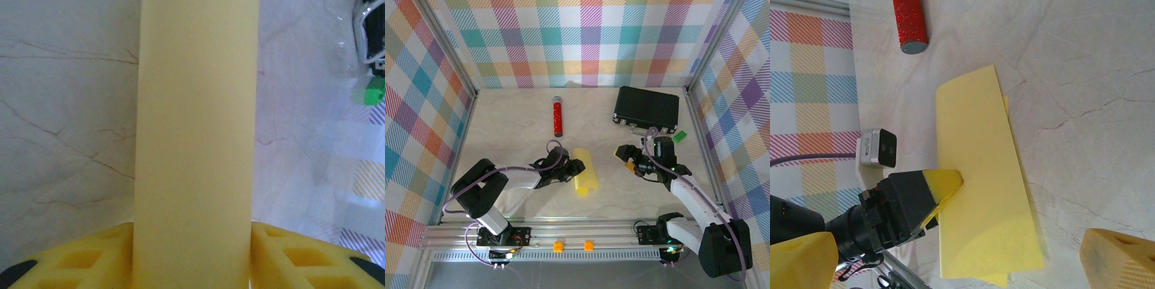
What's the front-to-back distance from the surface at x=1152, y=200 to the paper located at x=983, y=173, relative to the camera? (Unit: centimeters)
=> The paper located at x=983, y=173 sits 12.0 centimetres further back.
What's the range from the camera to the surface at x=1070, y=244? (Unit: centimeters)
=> It's 20.7 centimetres away.
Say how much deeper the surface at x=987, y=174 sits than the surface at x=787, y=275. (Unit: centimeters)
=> by 20.7 centimetres
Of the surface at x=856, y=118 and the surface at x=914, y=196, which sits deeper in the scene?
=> Farther: the surface at x=856, y=118
